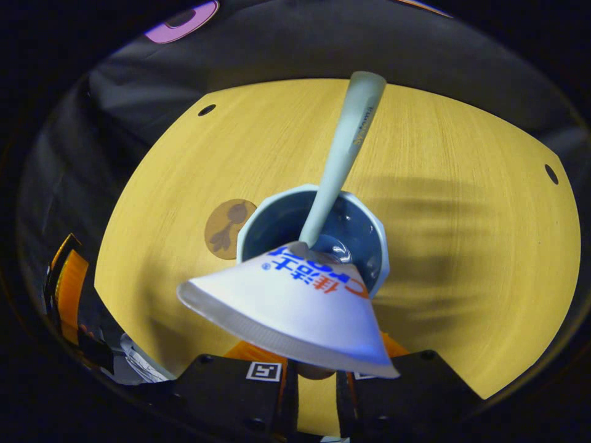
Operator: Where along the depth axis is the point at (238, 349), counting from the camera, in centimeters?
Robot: 8.1 cm
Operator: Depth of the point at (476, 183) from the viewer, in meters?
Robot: 0.176 m
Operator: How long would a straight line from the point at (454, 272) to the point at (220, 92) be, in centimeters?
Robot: 72.5 cm
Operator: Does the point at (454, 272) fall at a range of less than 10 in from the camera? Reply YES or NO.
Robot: YES
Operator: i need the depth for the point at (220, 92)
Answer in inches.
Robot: 17.9 in
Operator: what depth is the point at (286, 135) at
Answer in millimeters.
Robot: 287 mm
